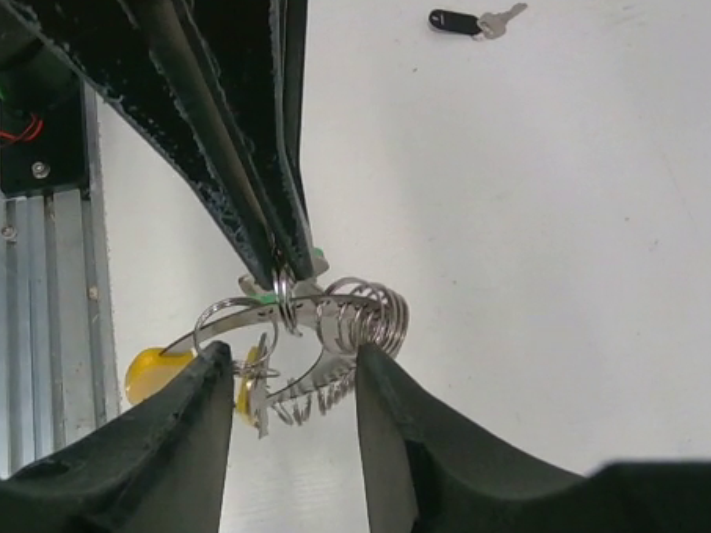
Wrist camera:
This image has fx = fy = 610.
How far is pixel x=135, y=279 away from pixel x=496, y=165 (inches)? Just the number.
11.7
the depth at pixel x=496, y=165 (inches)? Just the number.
19.7
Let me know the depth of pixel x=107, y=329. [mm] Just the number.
433
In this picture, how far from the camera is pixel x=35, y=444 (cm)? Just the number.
40.0
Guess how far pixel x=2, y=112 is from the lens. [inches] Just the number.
19.3
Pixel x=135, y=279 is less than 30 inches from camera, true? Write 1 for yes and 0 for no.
1
